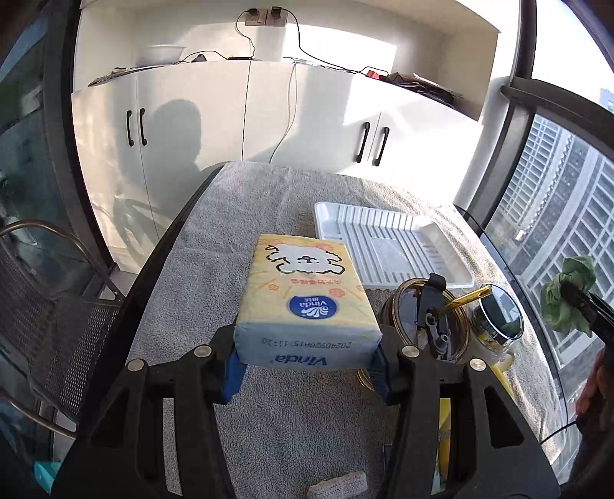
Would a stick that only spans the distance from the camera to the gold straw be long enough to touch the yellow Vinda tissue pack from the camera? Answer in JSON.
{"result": "yes"}
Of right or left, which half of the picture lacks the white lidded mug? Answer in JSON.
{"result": "left"}
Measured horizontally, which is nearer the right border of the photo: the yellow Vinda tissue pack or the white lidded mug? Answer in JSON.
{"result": "the white lidded mug"}
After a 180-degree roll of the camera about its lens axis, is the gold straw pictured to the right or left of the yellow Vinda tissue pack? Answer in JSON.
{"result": "left"}
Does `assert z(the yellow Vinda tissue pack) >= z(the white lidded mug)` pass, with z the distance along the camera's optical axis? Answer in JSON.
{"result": "no"}
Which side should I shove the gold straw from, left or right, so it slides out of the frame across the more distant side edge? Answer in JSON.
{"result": "right"}
